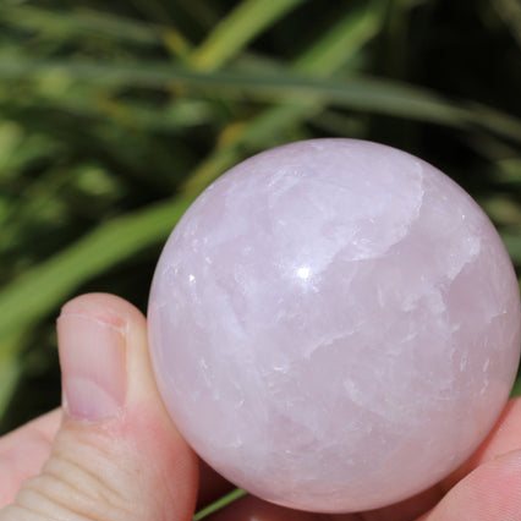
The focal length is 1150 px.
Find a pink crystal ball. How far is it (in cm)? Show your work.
Position in the image: (335, 325)
Edge pixels: (185, 215), (482, 436)
Size in pixels = √((482 - 185)² + (436 - 215)²) = 370 px
Real size ≈ 5.3 cm
Distance = focal length · real size / size in pixels = 1150 · 5.3 / 370 = 16.5 cm
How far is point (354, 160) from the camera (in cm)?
17.1
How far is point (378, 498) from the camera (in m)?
0.172
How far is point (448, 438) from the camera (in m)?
0.168
